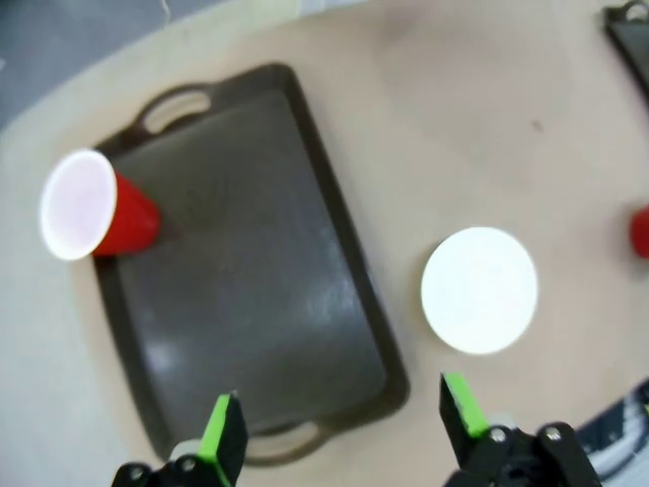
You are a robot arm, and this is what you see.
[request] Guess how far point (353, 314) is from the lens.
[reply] approximately 13.4 inches
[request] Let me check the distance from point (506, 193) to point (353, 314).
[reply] approximately 7.6 inches
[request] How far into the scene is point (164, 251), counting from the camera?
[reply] approximately 14.5 inches
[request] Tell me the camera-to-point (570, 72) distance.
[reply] approximately 12.9 inches
